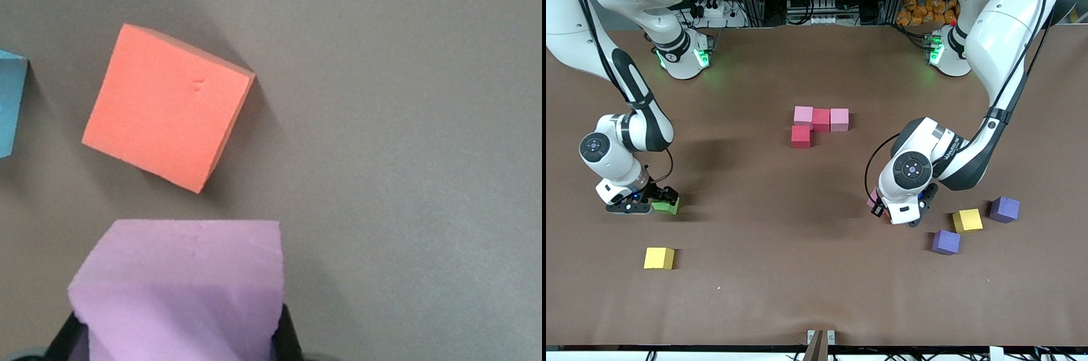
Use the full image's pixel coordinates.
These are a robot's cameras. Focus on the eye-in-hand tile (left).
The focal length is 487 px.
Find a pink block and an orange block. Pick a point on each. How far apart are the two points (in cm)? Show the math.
Pink block: pixel (181, 335), depth ≈ 13.8 cm
Orange block: pixel (168, 109), depth ≈ 22.1 cm
Offset across the image ≈ 7.4 cm
Depth offset = 22.1 − 13.8 = 8.3 cm
Straight-line distance = √(offset across the image² + depth offset²) = √(7.4² + 8.3²) = 11.1 cm
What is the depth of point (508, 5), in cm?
24.5
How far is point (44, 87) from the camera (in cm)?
29.0
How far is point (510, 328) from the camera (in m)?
0.28
